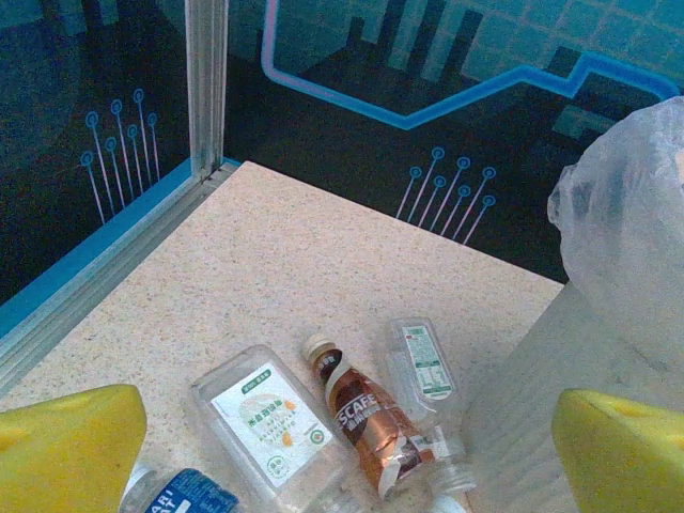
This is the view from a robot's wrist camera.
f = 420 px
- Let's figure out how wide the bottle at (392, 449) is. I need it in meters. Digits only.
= 0.051
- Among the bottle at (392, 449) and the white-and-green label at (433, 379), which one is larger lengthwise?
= bottle
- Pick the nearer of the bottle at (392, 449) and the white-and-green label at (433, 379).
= bottle
